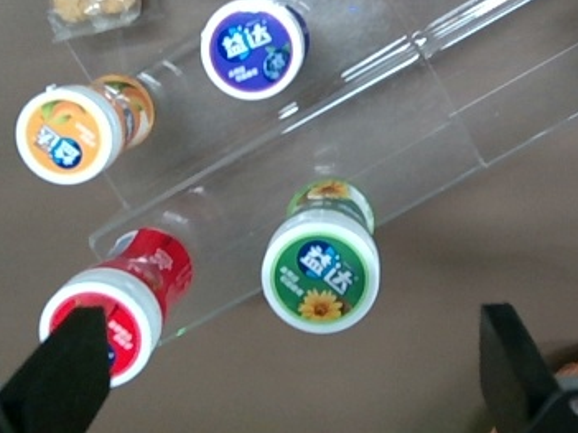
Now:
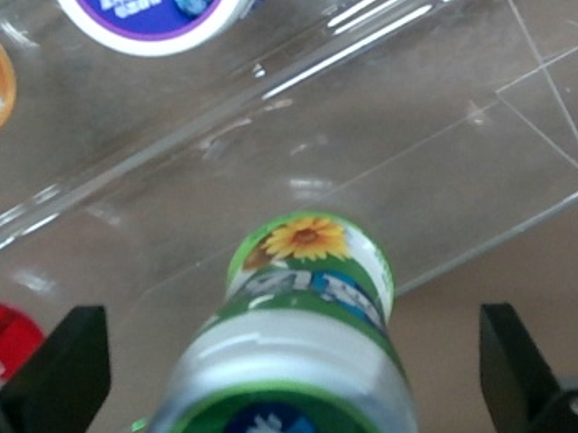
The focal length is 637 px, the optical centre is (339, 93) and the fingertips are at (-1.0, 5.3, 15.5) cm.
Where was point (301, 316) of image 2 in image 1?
[330, 211]
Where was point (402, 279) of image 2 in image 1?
[379, 217]
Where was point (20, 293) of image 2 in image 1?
[172, 225]
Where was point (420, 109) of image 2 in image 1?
[388, 126]
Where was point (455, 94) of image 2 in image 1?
[405, 119]
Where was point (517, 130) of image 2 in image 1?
[439, 135]
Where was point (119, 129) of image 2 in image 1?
[214, 139]
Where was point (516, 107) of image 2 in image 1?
[438, 123]
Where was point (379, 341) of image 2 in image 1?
[363, 227]
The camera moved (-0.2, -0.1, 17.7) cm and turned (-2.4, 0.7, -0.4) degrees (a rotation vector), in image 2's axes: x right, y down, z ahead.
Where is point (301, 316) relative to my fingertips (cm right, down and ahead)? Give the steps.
Same point in image 1: (330, 211)
Lens distortion: small
Without the rotation = (330, 211) rotated by (2.4, -0.7, 0.4) degrees = (322, 184)
Disparity in y = 184 - 316 = -132 px
Pixels from centre = 184 - 93 = 91 px
Depth = (focal length * move down - pixels from centre * move ahead) / disparity = (637 * (-0.1) - 91 * 17.7) / (-132) = (-63.7 - 1610.7) / (-132) = -1674.4 / (-132) = 12.7 cm
Right of the camera = (x - centre x) * depth / focal length = (301 - 339) * 12.7 / 637 = -0.8 cm
Down from the camera = (y - centre y) * depth / focal length = (316 - 93) * 12.7 / 637 = 4.4 cm
Offset = (right, down, depth) - fingertips = (-0.8, 4.4, 12.7) - (-1.0, 5.3, 15.5) = (0.2, -0.9, -2.8) cm
Between the fingers? maybe
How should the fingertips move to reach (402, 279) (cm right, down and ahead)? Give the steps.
Same point in image 1: (379, 217)
Lens distortion: small
Without the rotation = (379, 217) rotated by (2.4, -0.7, 0.4) degrees = (370, 190)
Disparity in y = 190 - 279 = -89 px
Pixels from centre = 190 - 93 = 97 px
Depth = (focal length * move down - pixels from centre * move ahead) / disparity = (637 * (-0.1) - 97 * 17.7) / (-89) = (-63.7 - 1716.9) / (-89) = -1780.6 / (-89) = 20.0 cm
Right of the camera = (x - centre x) * depth / focal length = (402 - 339) * 20.0 / 637 = 2.0 cm
Down from the camera = (y - centre y) * depth / focal length = (279 - 93) * 20.0 / 637 = 5.8 cm
Offset = (right, down, depth) - fingertips = (2.0, 5.8, 20.0) - (-1.0, 5.3, 15.5) = (3.0, 0.5, 4.5) cm
Between the fingers? no
